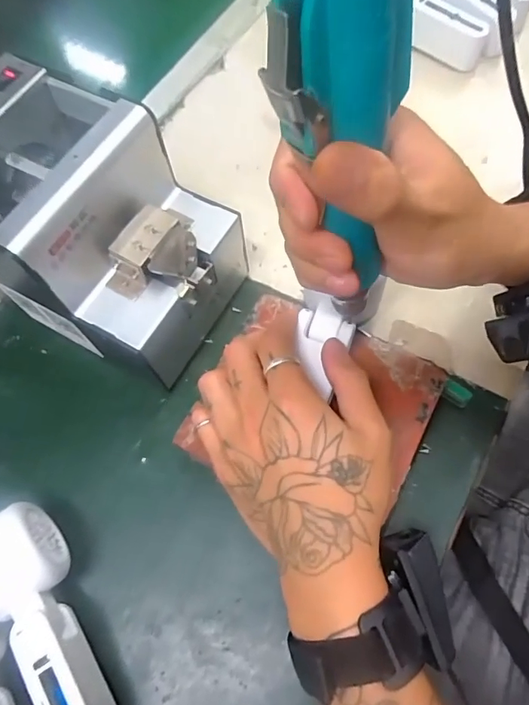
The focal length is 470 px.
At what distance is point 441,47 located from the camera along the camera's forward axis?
18.65 inches

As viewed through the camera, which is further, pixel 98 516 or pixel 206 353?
pixel 206 353

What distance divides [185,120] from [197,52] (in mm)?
100

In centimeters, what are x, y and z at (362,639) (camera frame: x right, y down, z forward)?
(4.7, 13.6, 22.2)

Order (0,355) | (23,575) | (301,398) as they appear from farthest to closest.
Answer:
1. (0,355)
2. (23,575)
3. (301,398)

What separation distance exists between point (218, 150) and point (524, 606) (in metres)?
0.501

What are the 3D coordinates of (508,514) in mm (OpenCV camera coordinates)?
(227, 152, 435)

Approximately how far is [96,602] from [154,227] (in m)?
0.248

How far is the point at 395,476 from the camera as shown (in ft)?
0.959

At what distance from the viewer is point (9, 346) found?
1.273ft

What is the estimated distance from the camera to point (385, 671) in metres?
0.217

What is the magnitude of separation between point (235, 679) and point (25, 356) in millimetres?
282

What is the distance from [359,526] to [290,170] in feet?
0.576

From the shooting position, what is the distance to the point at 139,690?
291 mm

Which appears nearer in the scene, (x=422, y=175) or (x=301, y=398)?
(x=422, y=175)

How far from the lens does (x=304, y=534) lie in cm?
24.2

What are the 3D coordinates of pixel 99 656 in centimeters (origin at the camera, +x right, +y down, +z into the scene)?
(-10.4, 19.2, 29.8)

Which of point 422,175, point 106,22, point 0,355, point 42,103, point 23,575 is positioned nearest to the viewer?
point 422,175

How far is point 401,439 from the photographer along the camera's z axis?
30.0 cm

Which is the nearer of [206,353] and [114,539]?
[114,539]

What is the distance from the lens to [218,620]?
0.990 feet

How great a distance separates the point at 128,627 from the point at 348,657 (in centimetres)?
15.4

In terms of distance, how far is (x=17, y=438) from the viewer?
361 mm
